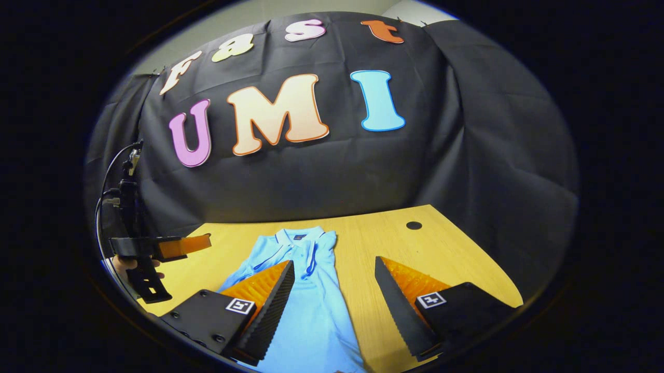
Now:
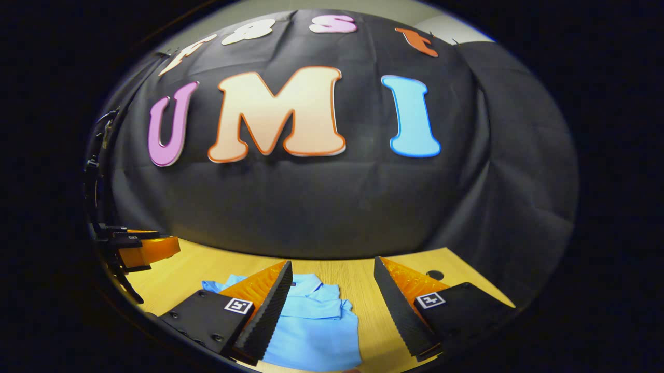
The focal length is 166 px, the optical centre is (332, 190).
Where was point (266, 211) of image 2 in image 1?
[281, 184]
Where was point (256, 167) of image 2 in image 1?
[269, 154]
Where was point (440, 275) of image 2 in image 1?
[418, 225]
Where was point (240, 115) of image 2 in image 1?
[251, 120]
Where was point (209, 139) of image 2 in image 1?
[231, 140]
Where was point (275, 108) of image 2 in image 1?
[274, 112]
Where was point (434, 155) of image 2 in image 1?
[399, 127]
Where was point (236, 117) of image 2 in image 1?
[248, 122]
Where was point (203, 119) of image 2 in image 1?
[222, 127]
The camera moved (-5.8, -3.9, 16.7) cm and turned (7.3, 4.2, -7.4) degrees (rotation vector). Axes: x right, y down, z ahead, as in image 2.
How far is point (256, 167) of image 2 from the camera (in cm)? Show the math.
In image 1: (269, 154)
Lens distortion: too large to triangulate
Estimated depth ≈ 36.0 cm
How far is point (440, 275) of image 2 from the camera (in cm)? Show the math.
In image 1: (418, 225)
Lens distortion: too large to triangulate
Estimated depth ≈ 31.1 cm
